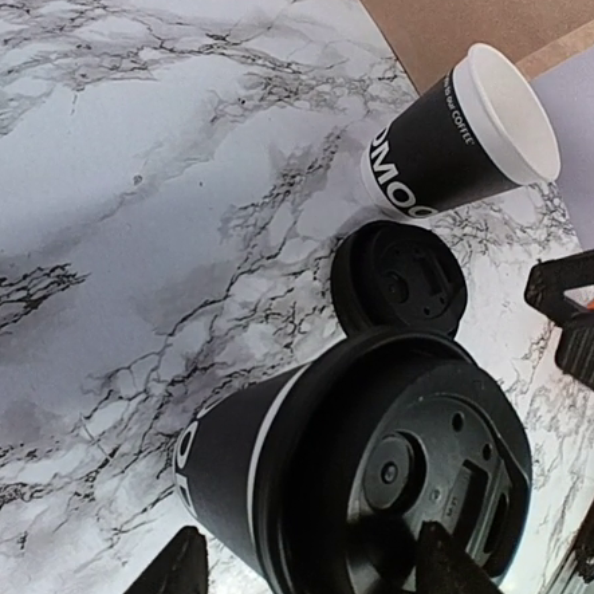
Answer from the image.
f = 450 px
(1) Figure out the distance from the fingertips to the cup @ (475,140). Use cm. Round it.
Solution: Around 20 centimeters to the cup @ (475,140).
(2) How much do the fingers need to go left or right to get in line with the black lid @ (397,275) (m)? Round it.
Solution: Should be 0.05 meters right.
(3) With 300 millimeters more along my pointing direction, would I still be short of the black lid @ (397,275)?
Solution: Nope.
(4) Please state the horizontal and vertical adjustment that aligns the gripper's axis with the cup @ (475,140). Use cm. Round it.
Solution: Go 9 centimeters right and 8 centimeters up.
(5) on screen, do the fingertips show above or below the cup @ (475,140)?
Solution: The fingertips appear below the cup @ (475,140) in the image.
